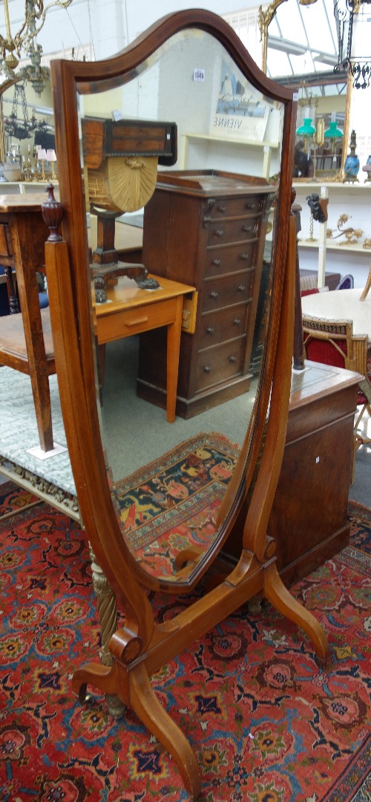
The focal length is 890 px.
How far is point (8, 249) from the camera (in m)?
2.220
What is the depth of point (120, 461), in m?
1.754
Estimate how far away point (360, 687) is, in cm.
215.3
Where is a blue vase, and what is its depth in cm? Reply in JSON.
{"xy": [352, 161], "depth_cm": 479.0}
